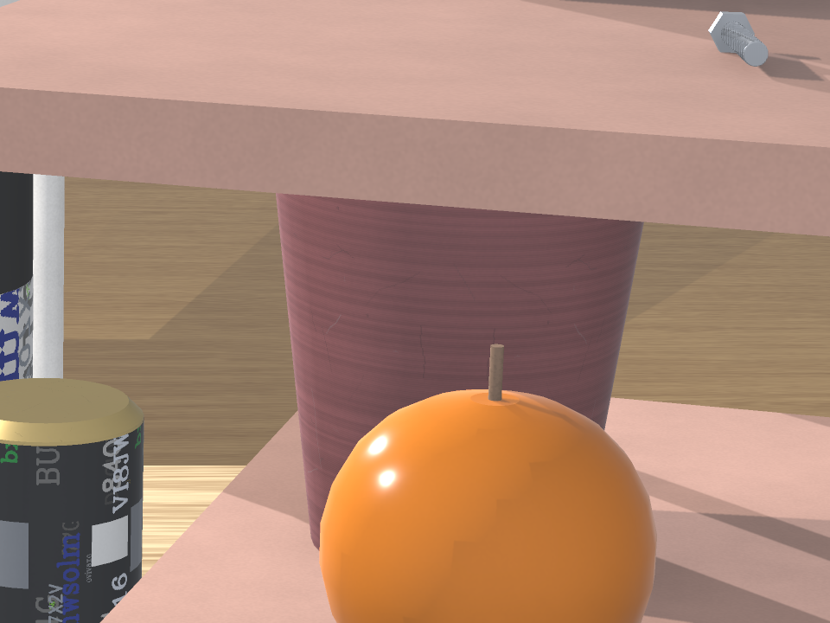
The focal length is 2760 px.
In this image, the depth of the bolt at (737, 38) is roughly 432 mm.
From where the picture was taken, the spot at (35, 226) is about 954 mm away.
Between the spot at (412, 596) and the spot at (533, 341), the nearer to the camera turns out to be the spot at (412, 596).
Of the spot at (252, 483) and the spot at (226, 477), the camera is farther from the spot at (226, 477).
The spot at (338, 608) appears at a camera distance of 506 mm.
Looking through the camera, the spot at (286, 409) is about 3573 mm away.
